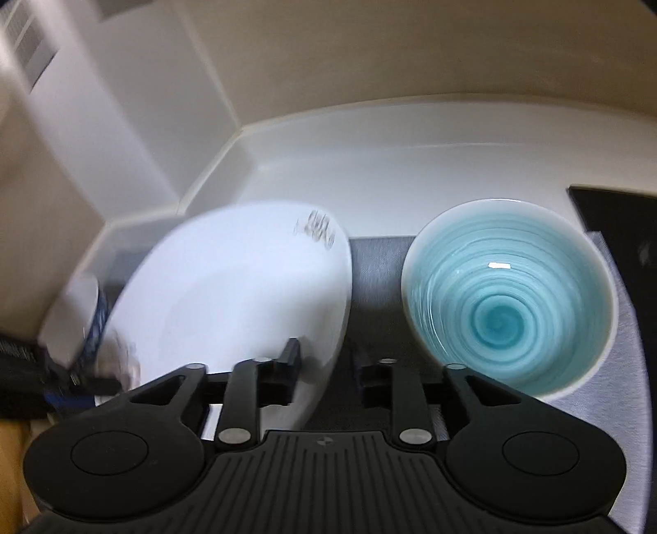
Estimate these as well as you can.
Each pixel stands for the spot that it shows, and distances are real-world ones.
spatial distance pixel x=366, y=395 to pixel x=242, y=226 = 19.3 centimeters.
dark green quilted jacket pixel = Not in the image.
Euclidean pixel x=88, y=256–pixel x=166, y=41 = 26.8 centimeters.
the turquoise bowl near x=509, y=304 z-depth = 15.4 centimeters.
